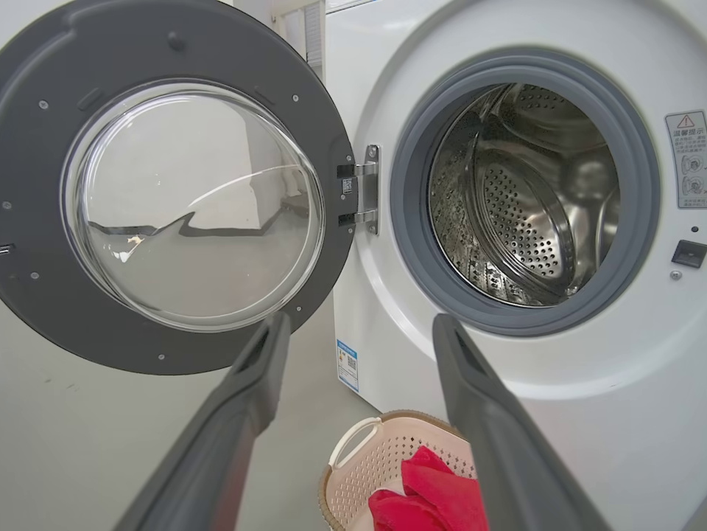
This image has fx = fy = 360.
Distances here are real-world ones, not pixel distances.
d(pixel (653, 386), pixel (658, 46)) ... 0.303 m
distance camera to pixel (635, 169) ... 0.320 m
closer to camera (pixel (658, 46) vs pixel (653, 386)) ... pixel (658, 46)
